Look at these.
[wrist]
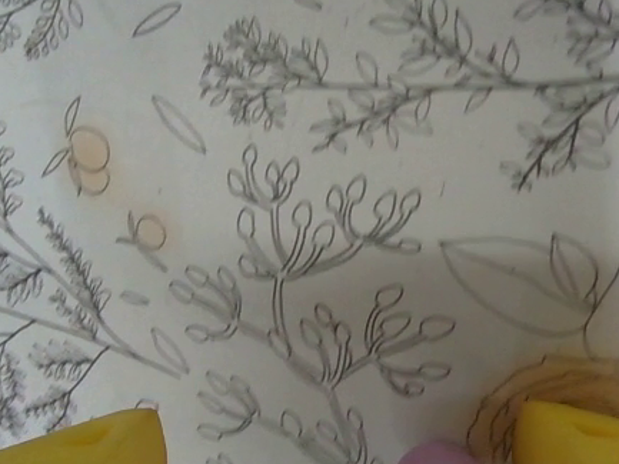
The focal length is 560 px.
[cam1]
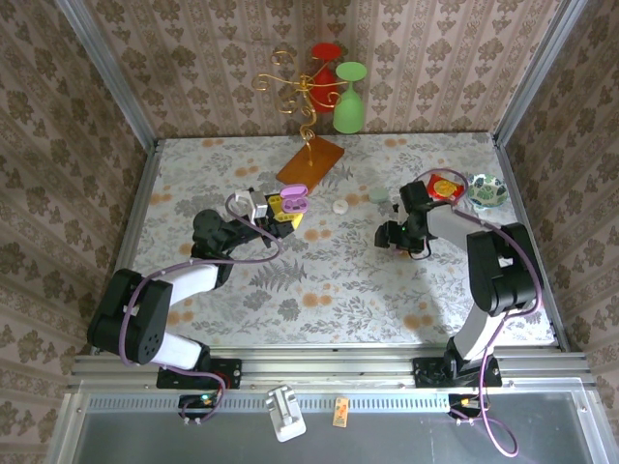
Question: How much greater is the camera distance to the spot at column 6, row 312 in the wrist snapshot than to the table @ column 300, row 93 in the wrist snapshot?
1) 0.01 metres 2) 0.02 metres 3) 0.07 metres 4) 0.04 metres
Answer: 4)

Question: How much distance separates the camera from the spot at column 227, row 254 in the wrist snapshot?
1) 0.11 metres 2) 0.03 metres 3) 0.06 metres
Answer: 1)

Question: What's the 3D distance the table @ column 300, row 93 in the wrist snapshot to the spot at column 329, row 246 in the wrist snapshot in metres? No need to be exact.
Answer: 0.03 metres

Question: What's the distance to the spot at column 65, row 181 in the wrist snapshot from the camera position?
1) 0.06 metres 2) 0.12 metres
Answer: 2)

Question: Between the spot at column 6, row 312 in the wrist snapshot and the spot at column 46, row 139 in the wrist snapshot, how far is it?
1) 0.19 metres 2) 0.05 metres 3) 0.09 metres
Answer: 2)

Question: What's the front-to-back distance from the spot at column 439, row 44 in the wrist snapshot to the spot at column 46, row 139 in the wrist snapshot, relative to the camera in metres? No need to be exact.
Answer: 0.03 metres

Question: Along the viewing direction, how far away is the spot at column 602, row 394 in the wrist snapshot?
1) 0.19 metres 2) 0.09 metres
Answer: 2)

